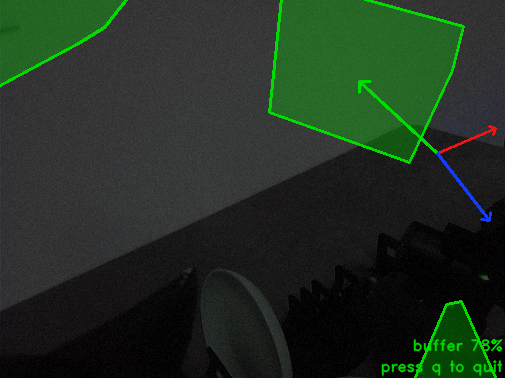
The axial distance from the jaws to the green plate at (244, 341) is 11.9 in.
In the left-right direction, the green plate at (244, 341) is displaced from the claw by 1.7 in to the left.
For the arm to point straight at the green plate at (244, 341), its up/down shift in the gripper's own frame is 11.1 in down.
